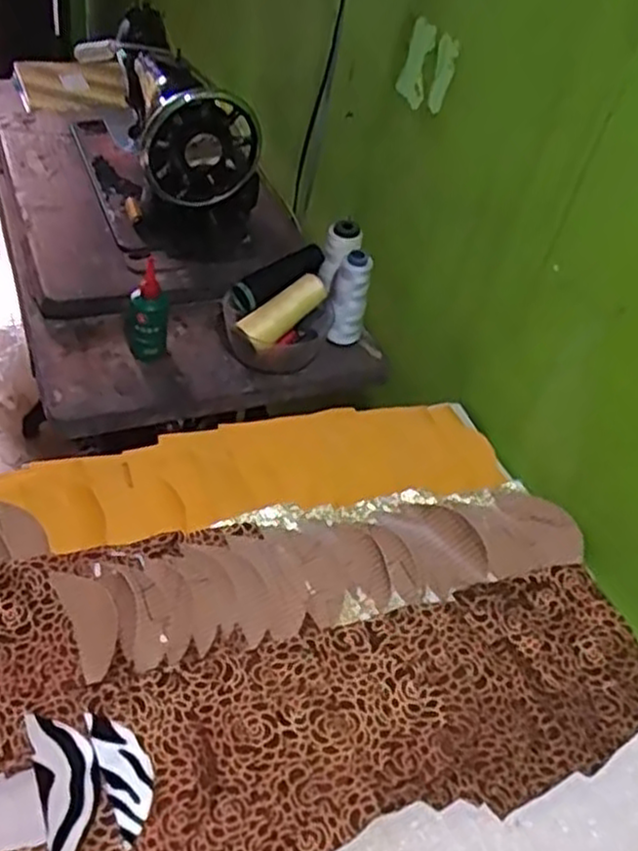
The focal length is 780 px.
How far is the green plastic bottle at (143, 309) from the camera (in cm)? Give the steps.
Edges: (149, 256), (144, 362)
Actual size: about 11.5 cm
Size in pixels = sqrt((149 - 144)^2 + (362 - 256)^2) = 106 px
Distance from the camera = focal length * actual size / size in pixels = 780 * 11.5 / 106 = 84.6 cm
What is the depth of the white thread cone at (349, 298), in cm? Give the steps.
Edges: (356, 249), (341, 346)
Actual size: about 11.1 cm
Size in pixels = sqrt((356 - 341)^2 + (346 - 249)^2) = 98 px
Distance from the camera = focal length * actual size / size in pixels = 780 * 11.1 / 98 = 88.3 cm
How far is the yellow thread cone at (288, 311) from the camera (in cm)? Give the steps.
Edges: (247, 339), (322, 280)
Actual size: about 10.4 cm
Size in pixels = sqrt((322 - 247)^2 + (339 - 280)^2) = 95 px
Distance from the camera = focal length * actual size / size in pixels = 780 * 10.4 / 95 = 85.4 cm
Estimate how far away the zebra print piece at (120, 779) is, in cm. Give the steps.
Edges: (95, 713), (132, 846)
Actual size: about 9.4 cm
Size in pixels = sqrt((132 - 95)^2 + (846 - 713)^2) = 138 px
Distance from the camera = focal length * actual size / size in pixels = 780 * 9.4 / 138 = 53.1 cm
